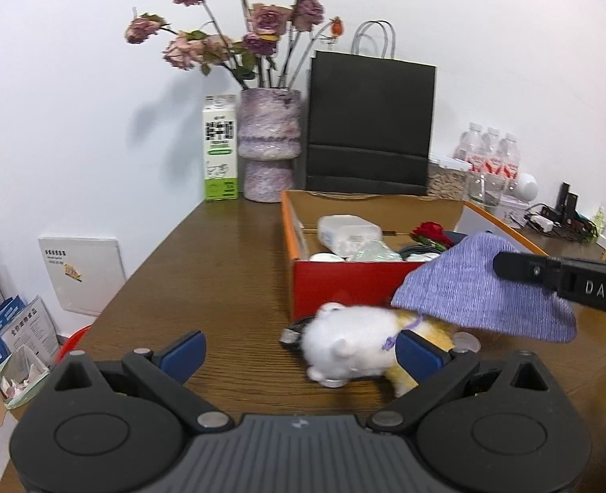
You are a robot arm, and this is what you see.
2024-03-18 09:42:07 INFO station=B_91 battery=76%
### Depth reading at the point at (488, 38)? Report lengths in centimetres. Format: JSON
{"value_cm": 52.7}

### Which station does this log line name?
B_91

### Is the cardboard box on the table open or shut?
Open

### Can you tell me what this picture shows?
A robot gripper is in front of a brown wooden table that holds plush toys, an open box of odds and ends, a purple cloth, a vase of flowers and a few other items against a white wall.

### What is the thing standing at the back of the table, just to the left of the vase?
It is a white and green carton.

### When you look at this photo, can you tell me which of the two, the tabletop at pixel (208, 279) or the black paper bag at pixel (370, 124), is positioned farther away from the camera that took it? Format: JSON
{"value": "black paper bag"}

